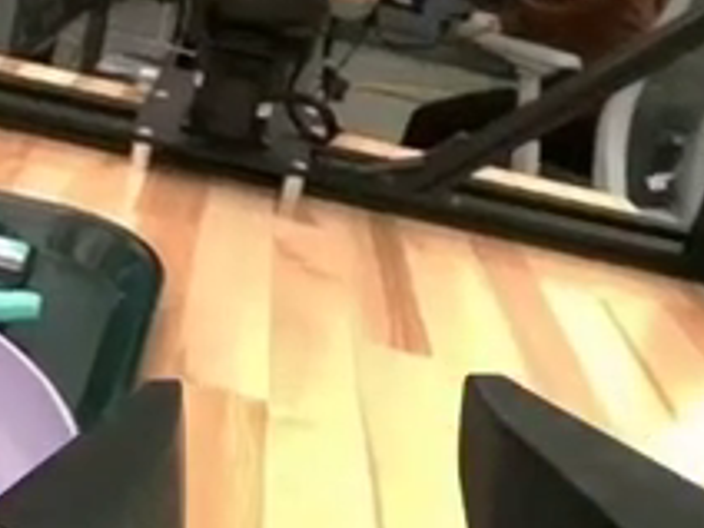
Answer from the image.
- farther from viewpoint the spot at pixel [214, 137] vs the spot at pixel [61, 11]: spot at pixel [61, 11]
- the spot at pixel [147, 466]/the spot at pixel [356, 393] closer to camera: spot at pixel [147, 466]
- the spot at pixel [104, 340] to the spot at pixel [214, 137] straight line (mm): 292
